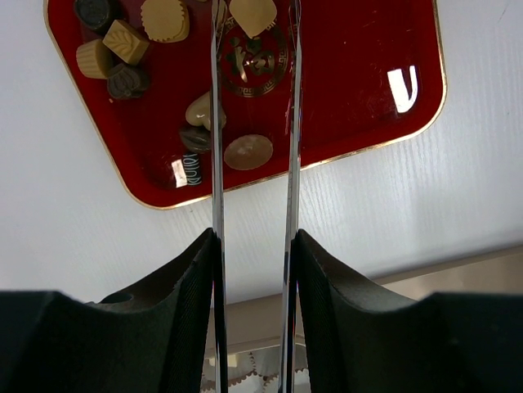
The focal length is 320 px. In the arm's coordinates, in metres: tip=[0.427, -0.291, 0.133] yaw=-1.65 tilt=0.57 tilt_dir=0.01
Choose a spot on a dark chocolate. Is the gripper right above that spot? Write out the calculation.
Dark chocolate: pixel (194, 138)
Where the gripper would land: (263, 183)
Error right in the picture: about -0.052 m
Error up in the picture: about 0.032 m
Picture right, in the arm's axes = (cos(yaw), sin(yaw)) = (cos(-1.65), sin(-1.65)) = (-0.079, -0.997)
Picture up, in the arm's axes = (-sin(yaw), cos(yaw)) = (0.997, -0.079)
Move = error right * picture right + error up * picture up = -0.052 * (-0.079, -0.997) + 0.032 * (0.997, -0.079) = (0.036, 0.049) m
Goal = tip + move = (0.427, -0.291) + (0.036, 0.049) = (0.463, -0.242) m
Distance to move = sqrt(0.036^2 + 0.049^2) = 0.061 m
Lined up (within 0.02 m)? 0.061 >= 0.02, so no
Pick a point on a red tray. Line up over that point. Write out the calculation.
Red tray: pixel (374, 88)
Where the gripper would land: (263, 183)
Error right in the picture: about 0.079 m
Error up in the picture: about 0.068 m
Picture right, in the arm's axes = (cos(yaw), sin(yaw)) = (cos(-1.65), sin(-1.65)) = (-0.079, -0.997)
Picture up, in the arm's axes = (-sin(yaw), cos(yaw)) = (0.997, -0.079)
Move = error right * picture right + error up * picture up = 0.079 * (-0.079, -0.997) + 0.068 * (0.997, -0.079) = (0.062, -0.084) m
Goal = tip + move = (0.427, -0.291) + (0.062, -0.084) = (0.489, -0.375) m
Distance to move = sqrt(0.062^2 + (-0.084)^2) = 0.104 m
Lined up before moving (within 0.02 m)? 0.104 >= 0.02, so no
